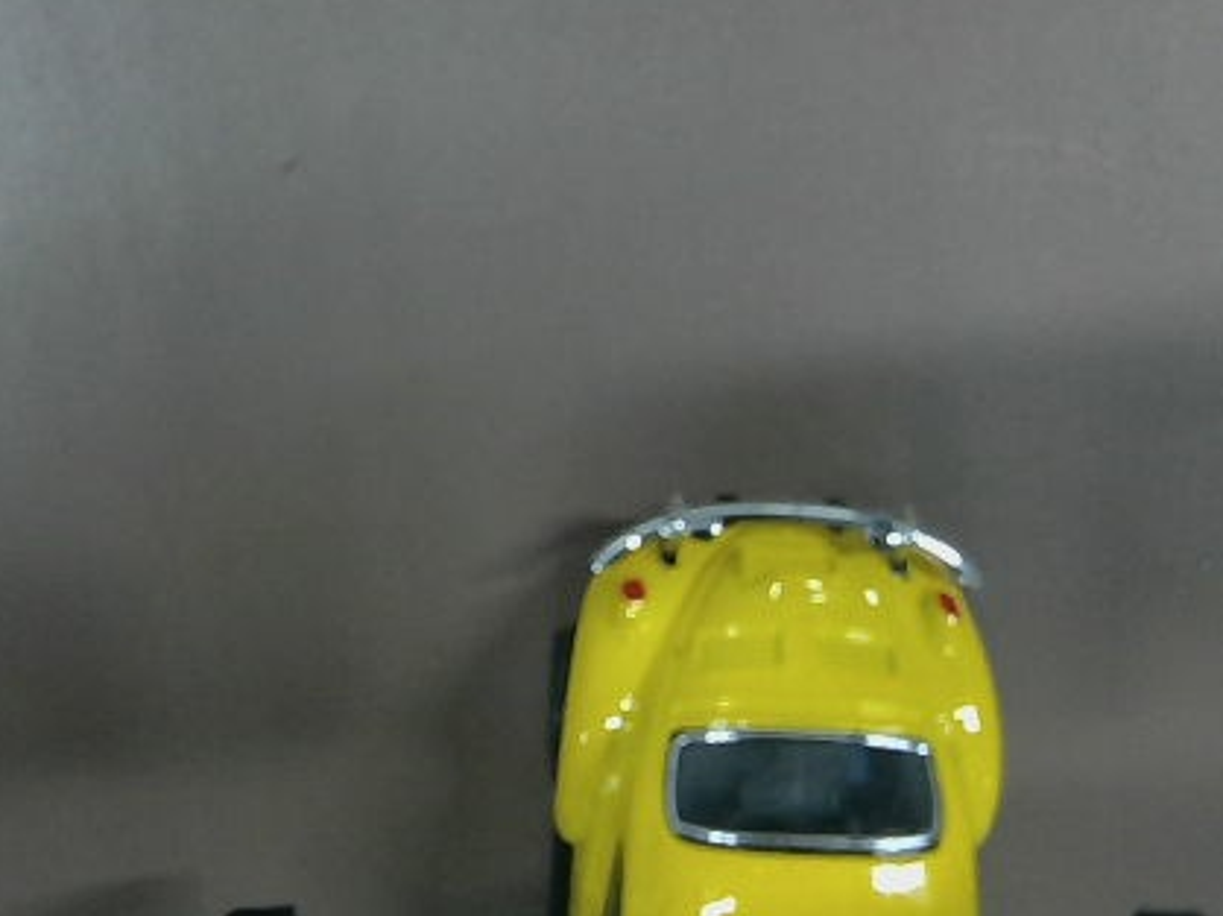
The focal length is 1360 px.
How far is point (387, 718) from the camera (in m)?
0.164
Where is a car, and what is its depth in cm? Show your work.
Pixel: (779, 744)
Edge pixels: (554, 823), (981, 843)
Span in pixels = sqrt((981 - 554)^2 + (843 - 823)^2) = 427 px
Actual span: about 4.2 cm
Depth = focal length * actual span / span in pixels = 1360 * 4.2 / 427 = 13.4 cm
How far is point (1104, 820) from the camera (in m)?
0.168
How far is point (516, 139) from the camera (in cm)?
15.2
